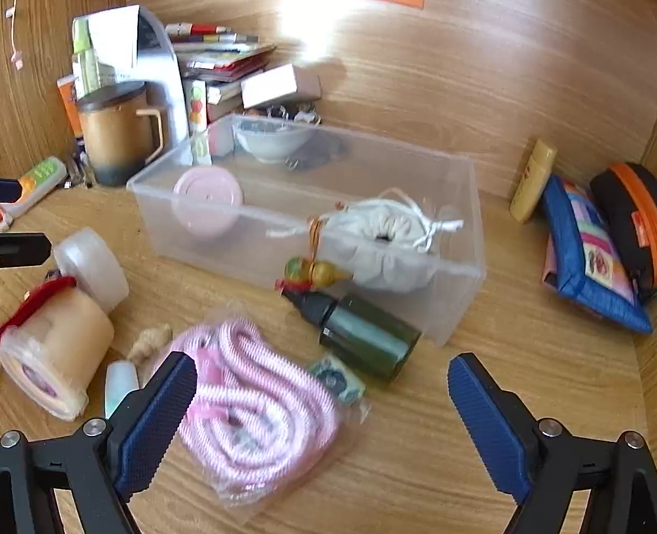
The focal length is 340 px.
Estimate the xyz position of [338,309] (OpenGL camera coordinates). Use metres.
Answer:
(0.006, -0.026, -0.205)

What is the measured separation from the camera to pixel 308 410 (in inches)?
6.57

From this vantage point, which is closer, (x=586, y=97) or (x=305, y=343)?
(x=305, y=343)

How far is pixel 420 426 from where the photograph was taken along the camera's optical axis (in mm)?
188

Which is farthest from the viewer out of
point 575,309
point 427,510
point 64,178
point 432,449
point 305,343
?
point 64,178

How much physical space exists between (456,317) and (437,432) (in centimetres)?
7.5

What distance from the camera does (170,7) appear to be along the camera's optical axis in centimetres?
35.9

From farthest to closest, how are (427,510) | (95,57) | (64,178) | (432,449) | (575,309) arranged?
(64,178)
(95,57)
(575,309)
(432,449)
(427,510)

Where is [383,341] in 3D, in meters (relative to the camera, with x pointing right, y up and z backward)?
(0.032, -0.043, -0.192)

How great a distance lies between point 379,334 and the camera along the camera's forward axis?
0.195m

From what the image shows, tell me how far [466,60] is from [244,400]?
397mm

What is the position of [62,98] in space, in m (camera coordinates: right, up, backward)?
(-0.388, 0.250, -0.333)

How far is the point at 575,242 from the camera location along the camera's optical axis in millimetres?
245

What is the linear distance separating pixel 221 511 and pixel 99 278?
16.6cm

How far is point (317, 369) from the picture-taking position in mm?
202

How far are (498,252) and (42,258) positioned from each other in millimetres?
382

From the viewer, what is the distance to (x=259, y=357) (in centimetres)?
19.3

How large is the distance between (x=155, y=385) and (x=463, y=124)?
0.408 metres

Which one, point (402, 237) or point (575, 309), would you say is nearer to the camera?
point (402, 237)

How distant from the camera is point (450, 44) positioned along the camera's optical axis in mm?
305

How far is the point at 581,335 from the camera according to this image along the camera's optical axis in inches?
9.63

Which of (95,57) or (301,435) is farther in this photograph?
(95,57)

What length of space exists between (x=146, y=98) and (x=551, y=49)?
1.591ft
